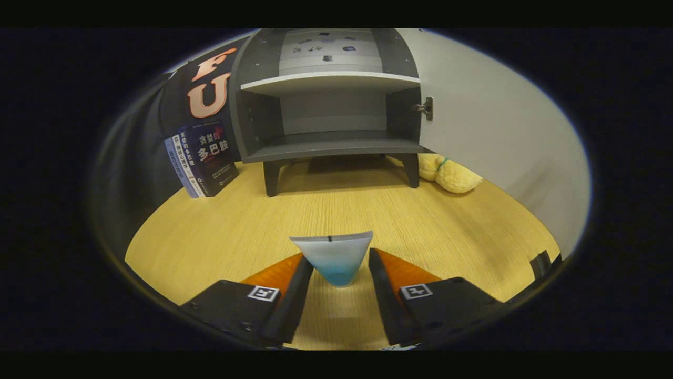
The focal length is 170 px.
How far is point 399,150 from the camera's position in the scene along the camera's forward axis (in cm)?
35.9

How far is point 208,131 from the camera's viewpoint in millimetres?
375

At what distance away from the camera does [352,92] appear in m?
0.522

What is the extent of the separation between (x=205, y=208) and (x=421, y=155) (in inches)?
23.99

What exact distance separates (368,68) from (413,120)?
30.8 centimetres

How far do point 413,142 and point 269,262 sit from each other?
1.439ft

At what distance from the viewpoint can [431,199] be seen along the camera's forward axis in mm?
363

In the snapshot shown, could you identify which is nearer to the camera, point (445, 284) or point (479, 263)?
point (445, 284)

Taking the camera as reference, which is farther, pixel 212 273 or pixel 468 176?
pixel 468 176

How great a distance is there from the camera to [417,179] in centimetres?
40.2

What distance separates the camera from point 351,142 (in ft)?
1.331

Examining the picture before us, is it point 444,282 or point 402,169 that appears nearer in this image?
point 444,282

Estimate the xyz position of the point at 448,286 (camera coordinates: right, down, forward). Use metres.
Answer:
(0.059, 0.057, 0.068)

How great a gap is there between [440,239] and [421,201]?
4.92 inches

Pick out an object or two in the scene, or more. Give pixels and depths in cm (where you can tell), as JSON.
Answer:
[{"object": "soft tube", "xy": [335, 258]}, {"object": "tabletop", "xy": [221, 231], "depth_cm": 29.1}, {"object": "yellow plush toy", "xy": [455, 173], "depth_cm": 34.0}, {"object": "cabinet", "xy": [331, 113], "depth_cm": 58.6}]

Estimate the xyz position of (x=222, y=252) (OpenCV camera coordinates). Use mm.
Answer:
(-216, 117, 244)

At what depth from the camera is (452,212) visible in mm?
315

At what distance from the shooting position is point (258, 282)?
8.7cm
